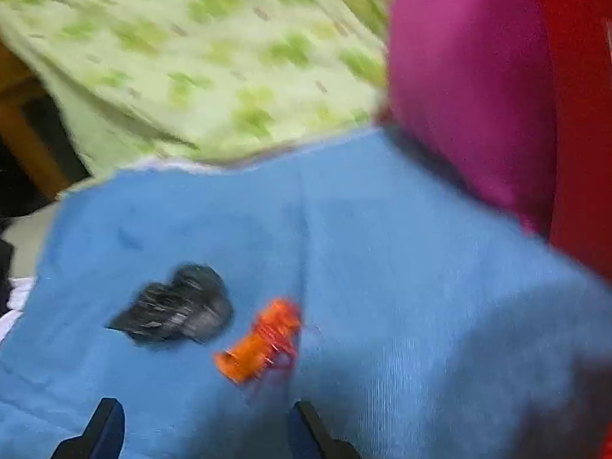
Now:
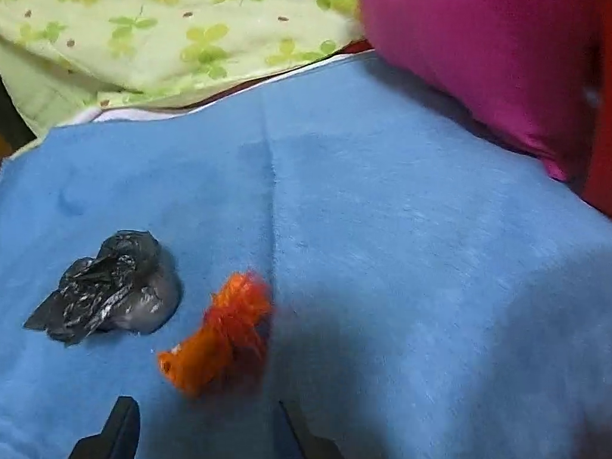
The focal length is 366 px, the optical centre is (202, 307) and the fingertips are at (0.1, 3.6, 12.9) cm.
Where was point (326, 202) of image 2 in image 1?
[347, 250]
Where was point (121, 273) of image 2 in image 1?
[187, 293]
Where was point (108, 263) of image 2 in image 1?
[179, 284]
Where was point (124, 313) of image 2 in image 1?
[189, 323]
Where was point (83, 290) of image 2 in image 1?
[157, 303]
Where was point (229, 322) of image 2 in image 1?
[271, 331]
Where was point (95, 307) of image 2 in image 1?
[168, 315]
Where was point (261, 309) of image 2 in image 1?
[295, 326]
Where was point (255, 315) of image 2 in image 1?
[290, 330]
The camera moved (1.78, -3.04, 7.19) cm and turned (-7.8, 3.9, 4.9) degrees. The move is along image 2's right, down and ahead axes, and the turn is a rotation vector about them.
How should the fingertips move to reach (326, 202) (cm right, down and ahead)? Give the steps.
Same point in image 1: (347, 250)
Lens distortion: too large to triangulate
Estimated depth ≈ 23.2 cm
Right of the camera ≈ 8.5 cm
Down from the camera ≈ -7.1 cm
From the fingertips = (right, down, depth) - fingertips = (8.5, -7.1, 23.2) - (0.1, 3.6, 12.9) = (8.4, -10.7, 10.3) cm
Would the fingertips close on that exact spot? no
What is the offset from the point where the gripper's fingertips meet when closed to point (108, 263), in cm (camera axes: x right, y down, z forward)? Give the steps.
Same point in image 1: (179, 284)
Lens distortion: too large to triangulate
Estimated depth ≈ 23.0 cm
Right of the camera ≈ -6.1 cm
Down from the camera ≈ -2.9 cm
From the fingertips = (right, down, depth) - fingertips = (-6.1, -2.9, 23.0) - (0.1, 3.6, 12.9) = (-6.2, -6.5, 10.1) cm
Would the fingertips close on that exact spot? no
